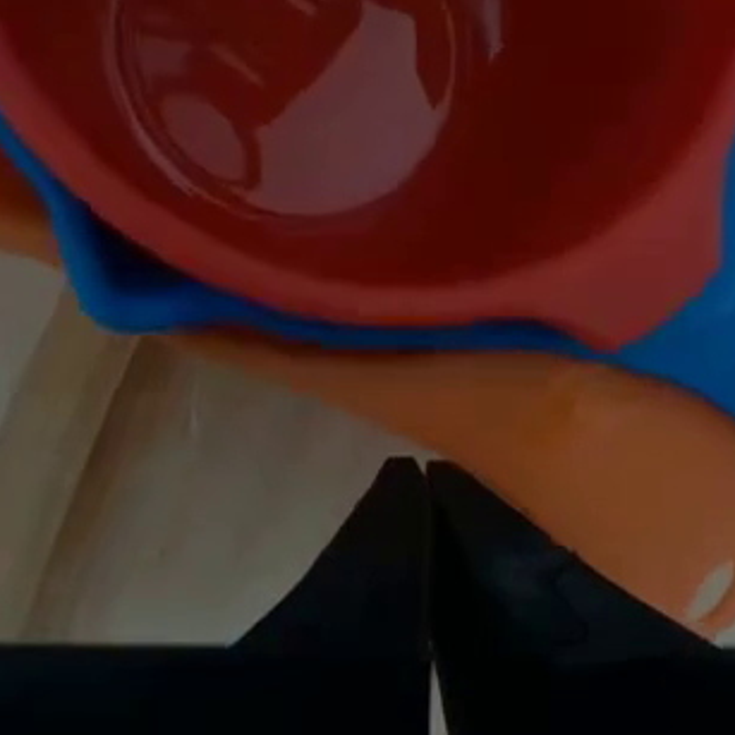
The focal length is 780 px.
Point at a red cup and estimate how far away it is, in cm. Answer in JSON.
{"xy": [393, 123], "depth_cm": 10.2}
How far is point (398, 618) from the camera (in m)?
0.063
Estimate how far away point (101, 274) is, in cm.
6.3
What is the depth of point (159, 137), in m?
0.094
